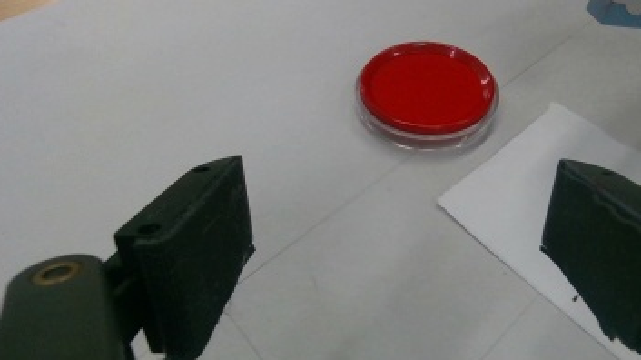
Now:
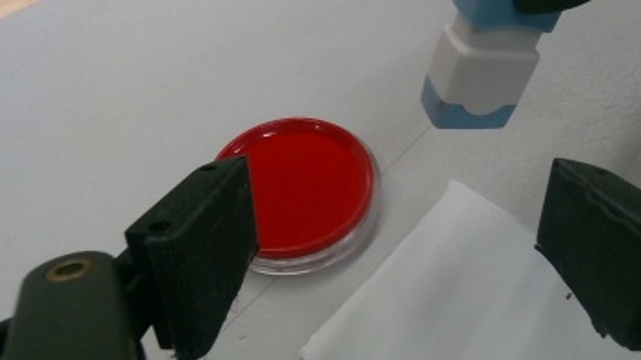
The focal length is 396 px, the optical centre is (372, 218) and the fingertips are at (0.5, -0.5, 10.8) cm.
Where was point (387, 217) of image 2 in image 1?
[500, 123]
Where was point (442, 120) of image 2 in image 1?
[605, 18]
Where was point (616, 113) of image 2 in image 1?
out of view
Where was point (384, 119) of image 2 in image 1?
[505, 49]
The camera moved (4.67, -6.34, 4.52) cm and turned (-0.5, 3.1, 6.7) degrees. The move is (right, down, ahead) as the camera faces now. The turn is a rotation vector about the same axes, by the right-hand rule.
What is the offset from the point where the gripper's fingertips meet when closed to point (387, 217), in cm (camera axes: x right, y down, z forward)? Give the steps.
Same point in image 1: (500, 123)
Lens distortion: small
Corrected for the turn = (500, 123) rotated by (0.5, -3.1, -6.7) degrees = (465, 108)
Disparity in y = 108 - 217 = -109 px
Pixels from centre = 108 - 218 = -110 px
Depth = (focal length · move down - pixels from centre · move ahead) / disparity = (396 · (-6.34) - (-110) · 4.52) / (-109) = (-2510.64 - (-497.2)) / (-109) = -2013.44 / (-109) = 18.5 cm
Right of the camera = (x - centre x) · depth / focal length = (387 - 372) · 18.5 / 396 = 0.7 cm
Down from the camera = (y - centre y) · depth / focal length = (217 - 218) · 18.5 / 396 = 0.0 cm
From the fingertips = (right, down, depth) - fingertips = (0.7, 0.0, 18.5) - (0.5, -0.5, 10.8) = (0.2, 0.5, 7.7) cm
Between the fingers? no
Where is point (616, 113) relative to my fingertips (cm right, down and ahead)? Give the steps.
Same point in image 1: out of view, so can't triangulate
Depth ≈ 21.4 cm
Right of the camera = (x - centre x) · depth / focal length = (616 - 372) · 21.4 / 396 = 13.2 cm
Down from the camera = (y - centre y) · depth / focal length = (113 - 218) · 21.4 / 396 = -5.7 cm
From the fingertips = (right, down, depth) - fingertips = (13.2, -5.7, 21.4) - (0.5, -0.5, 10.8) = (12.7, -5.2, 10.6) cm
Between the fingers? no
